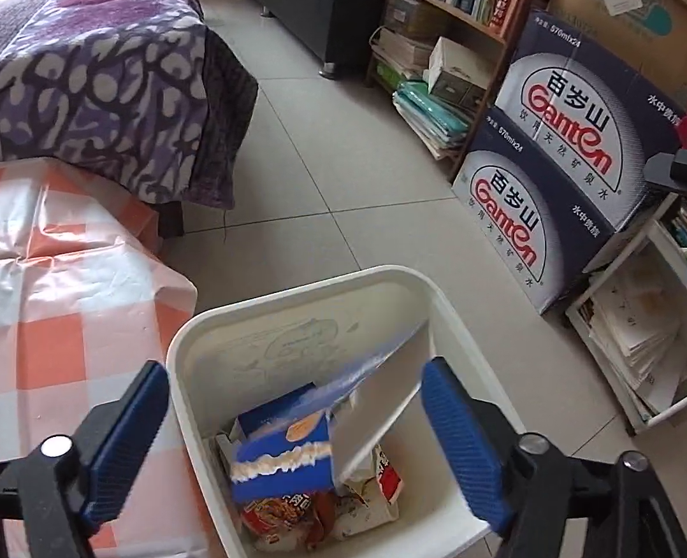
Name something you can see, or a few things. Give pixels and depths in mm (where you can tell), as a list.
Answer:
- white trash bin (312,337): 353 mm
- purple cover (17,54): 296 mm
- blue biscuit box (285,455)

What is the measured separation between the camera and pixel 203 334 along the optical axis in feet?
0.868

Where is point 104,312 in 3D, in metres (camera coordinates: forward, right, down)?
(0.246, -0.172, 0.026)

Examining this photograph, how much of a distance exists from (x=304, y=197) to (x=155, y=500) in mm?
648

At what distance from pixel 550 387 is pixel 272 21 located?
169.0 cm

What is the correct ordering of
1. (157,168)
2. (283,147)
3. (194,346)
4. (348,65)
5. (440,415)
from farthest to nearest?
(348,65), (283,147), (157,168), (194,346), (440,415)

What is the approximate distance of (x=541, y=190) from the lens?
0.647 meters

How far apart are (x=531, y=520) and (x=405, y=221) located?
752mm

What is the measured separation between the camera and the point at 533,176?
0.656 meters

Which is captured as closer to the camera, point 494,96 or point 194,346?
point 194,346

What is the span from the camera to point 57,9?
1.305ft

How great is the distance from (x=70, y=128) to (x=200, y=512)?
0.428 meters

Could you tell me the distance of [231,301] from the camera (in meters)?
0.582

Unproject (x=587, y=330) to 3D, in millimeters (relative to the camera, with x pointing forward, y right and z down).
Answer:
(643, 471, 101)

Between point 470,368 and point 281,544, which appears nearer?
point 470,368

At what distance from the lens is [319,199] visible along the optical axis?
2.509ft

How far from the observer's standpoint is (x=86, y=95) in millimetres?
346

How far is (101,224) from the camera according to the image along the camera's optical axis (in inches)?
12.10
